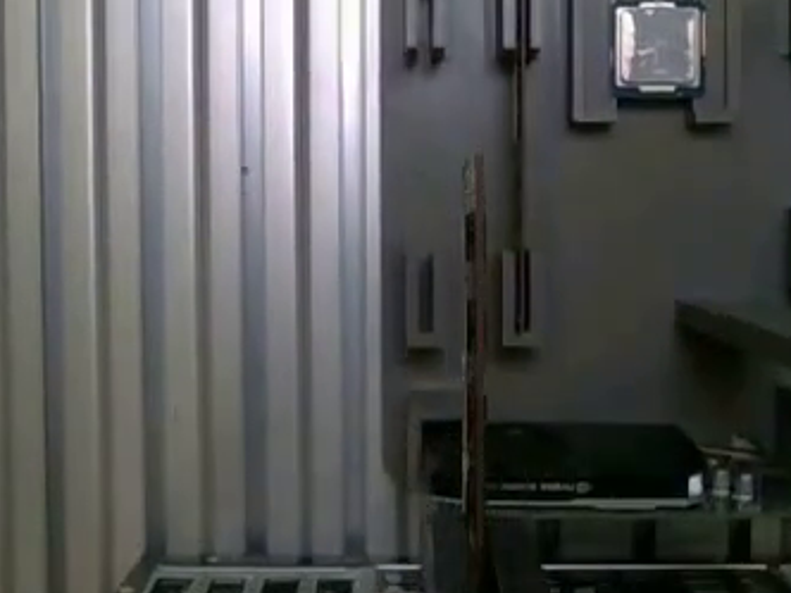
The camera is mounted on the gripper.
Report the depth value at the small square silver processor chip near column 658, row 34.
~35.4 centimetres
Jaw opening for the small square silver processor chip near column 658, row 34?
~3.3 centimetres
